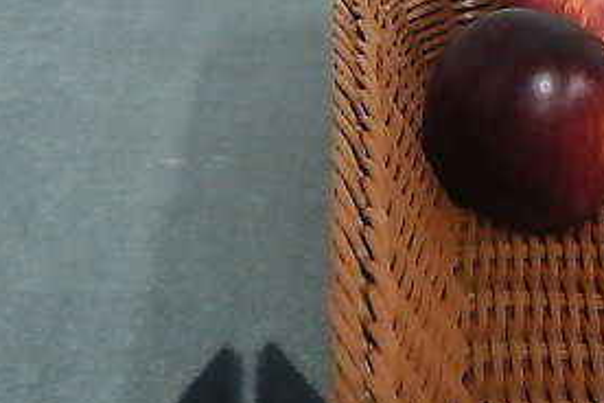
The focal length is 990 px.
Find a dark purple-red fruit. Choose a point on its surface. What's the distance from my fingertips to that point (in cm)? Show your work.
Where the fingertips would meet: at (258, 376), depth ~ 12.3 cm
Dark purple-red fruit: at (528, 108), depth ~ 28.6 cm
Forward = object depth - fingertip depth = 28.6 - 12.3 = 16.3 cm
Right of the fingertips ~ 7.9 cm
Down from the fingertips ~ -3.8 cm
Total distance = sqrt(forward**2 + right**2 + down**2) = sqrt(16.3**2 + 7.9**2 + (-3.8)**2) = 18.5 cm
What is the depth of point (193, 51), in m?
0.446
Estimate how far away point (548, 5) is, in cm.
33.0
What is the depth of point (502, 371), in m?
0.268
